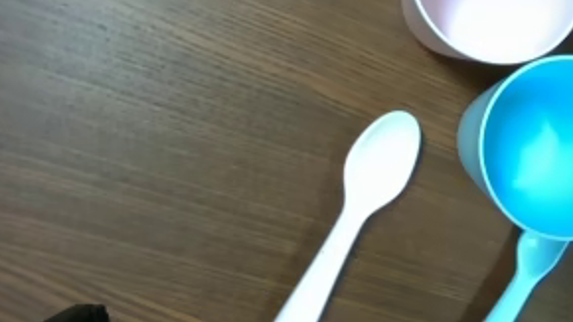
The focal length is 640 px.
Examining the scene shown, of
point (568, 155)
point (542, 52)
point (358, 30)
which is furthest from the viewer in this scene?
point (358, 30)

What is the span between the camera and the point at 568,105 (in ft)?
0.938

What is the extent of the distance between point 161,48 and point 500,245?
20.2 centimetres

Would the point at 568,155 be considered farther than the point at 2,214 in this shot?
No

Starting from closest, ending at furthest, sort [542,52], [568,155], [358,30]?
[542,52]
[568,155]
[358,30]

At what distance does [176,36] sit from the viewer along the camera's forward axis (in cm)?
33.3

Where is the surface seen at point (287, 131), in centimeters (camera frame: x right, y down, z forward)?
(0.2, -1.5, 33.3)

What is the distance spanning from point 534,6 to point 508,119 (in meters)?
0.061

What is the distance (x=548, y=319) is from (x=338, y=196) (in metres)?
0.132

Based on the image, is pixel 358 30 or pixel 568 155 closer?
pixel 568 155

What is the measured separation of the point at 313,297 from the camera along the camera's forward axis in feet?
1.087

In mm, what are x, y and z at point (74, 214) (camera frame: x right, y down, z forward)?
(-99, 25, 340)

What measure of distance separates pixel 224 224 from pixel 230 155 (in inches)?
1.36

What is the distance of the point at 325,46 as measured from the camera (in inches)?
13.00

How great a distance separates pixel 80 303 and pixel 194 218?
0.066 meters

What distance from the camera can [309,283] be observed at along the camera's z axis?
0.331 metres

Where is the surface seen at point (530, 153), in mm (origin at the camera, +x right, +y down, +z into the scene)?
(129, -3, 325)

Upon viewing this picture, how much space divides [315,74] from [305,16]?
0.030 m

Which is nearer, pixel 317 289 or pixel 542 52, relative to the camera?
pixel 542 52

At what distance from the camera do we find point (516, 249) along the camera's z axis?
332 mm

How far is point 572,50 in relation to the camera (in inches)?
12.79

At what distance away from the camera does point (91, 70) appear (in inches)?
13.22

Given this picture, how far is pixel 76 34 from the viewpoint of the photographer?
0.335 meters
